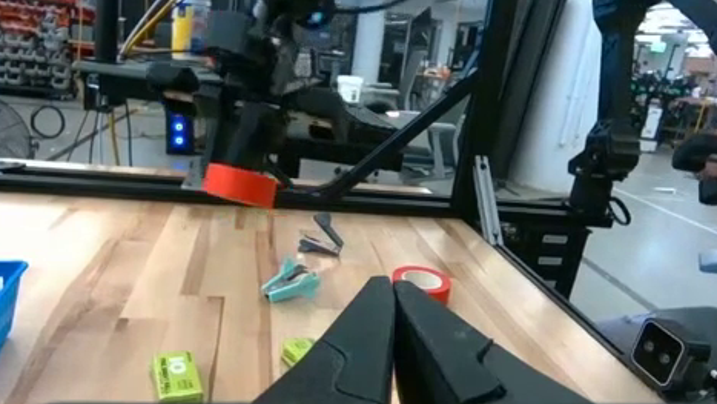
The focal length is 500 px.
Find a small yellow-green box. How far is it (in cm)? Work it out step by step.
Position in the image: (174, 364)
Endpoints: (155, 383), (198, 375)
Span in pixels = √((198 - 155)² + (383 - 375)²) = 44 px
Real span ≈ 3.0 cm
Depth = focal length × real span / span in pixels = 500 × 3.0 / 44 = 34.1 cm
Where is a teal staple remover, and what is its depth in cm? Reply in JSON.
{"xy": [297, 283], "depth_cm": 51.6}
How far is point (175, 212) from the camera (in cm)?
67.3
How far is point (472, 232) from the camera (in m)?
0.74
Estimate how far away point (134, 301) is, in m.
0.47
